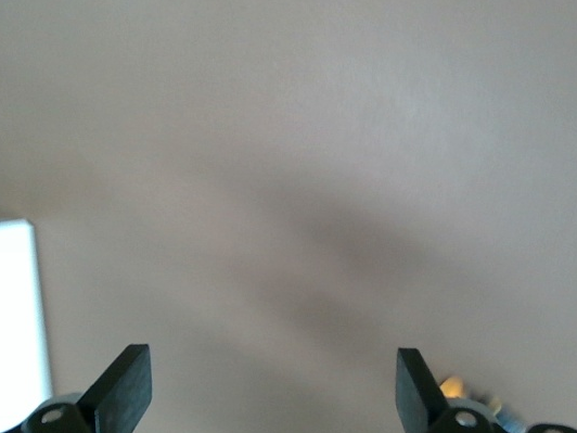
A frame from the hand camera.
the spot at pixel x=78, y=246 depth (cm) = 48
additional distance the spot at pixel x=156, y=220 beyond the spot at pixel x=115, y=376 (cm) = 32
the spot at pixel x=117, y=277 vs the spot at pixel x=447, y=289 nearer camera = spot at pixel x=447, y=289
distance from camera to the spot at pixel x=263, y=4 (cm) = 39
